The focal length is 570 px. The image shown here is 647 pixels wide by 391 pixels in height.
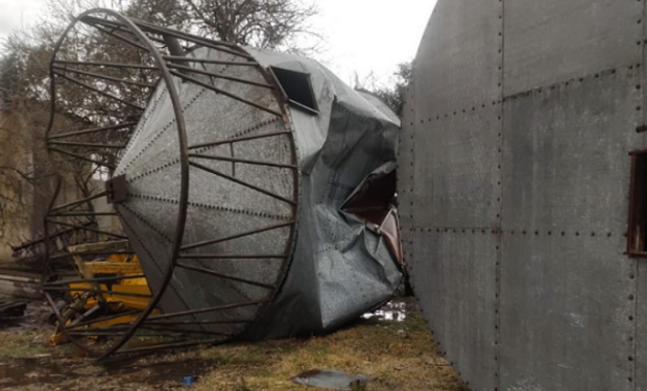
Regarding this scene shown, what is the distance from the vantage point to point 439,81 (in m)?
5.15

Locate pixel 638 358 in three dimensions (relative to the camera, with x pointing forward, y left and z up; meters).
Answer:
(3.37, -1.88, -0.97)

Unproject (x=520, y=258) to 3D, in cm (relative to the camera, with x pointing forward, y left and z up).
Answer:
(423, -147, -47)

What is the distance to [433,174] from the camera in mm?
5195

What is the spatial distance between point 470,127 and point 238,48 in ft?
13.0

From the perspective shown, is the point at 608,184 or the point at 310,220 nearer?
the point at 608,184

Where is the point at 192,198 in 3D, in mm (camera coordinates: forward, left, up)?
(7316, 1695, -41)

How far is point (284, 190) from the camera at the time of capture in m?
7.03

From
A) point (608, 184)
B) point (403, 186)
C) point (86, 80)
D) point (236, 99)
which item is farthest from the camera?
point (86, 80)

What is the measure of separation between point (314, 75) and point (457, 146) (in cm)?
360

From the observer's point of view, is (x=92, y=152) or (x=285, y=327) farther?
(x=92, y=152)

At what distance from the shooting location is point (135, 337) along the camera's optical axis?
28.4ft

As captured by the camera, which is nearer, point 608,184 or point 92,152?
point 608,184

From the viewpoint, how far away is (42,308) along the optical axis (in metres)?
12.3

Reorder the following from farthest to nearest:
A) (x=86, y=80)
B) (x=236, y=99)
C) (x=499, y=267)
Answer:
(x=86, y=80), (x=236, y=99), (x=499, y=267)

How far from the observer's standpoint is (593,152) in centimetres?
371

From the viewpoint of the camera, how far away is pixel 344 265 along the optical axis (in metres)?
8.14

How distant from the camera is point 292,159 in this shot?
7.01 metres

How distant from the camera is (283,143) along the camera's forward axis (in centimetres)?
706

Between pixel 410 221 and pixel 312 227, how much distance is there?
205 cm

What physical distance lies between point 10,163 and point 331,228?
14323 mm

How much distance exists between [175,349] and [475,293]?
4729 millimetres

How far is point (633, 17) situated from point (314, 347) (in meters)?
5.41
